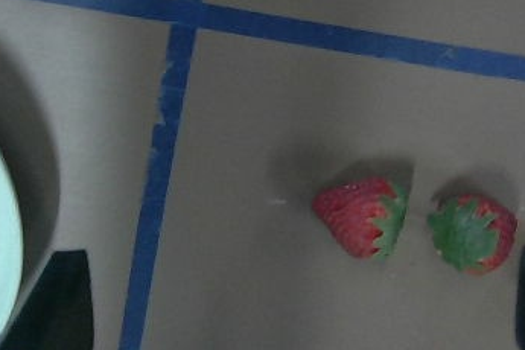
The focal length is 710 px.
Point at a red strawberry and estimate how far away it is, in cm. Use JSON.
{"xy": [362, 212], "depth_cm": 26.5}
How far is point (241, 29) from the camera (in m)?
0.262
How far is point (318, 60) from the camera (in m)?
0.267
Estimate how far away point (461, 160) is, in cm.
28.6
